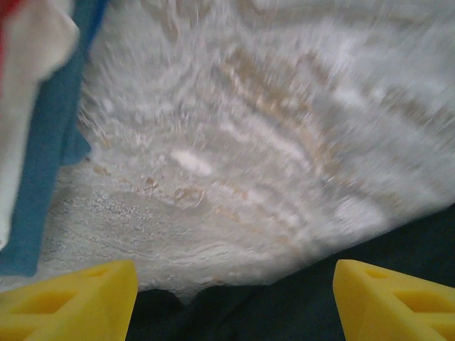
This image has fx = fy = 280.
is the blue shirt near [50, 142] more right than the gripper fingers
(Y/N)
=> N
Robot, how far up or down in your own frame do you need to shift to line up with the blue shirt near [50, 142]? In cm, please. Round it. Write numbers in words.
=> two centimetres up
What forward distance along the approach axis separates the fingertips from the blue shirt near [50, 142]? In cm, please. Round it. Write numbers in words.
=> seven centimetres
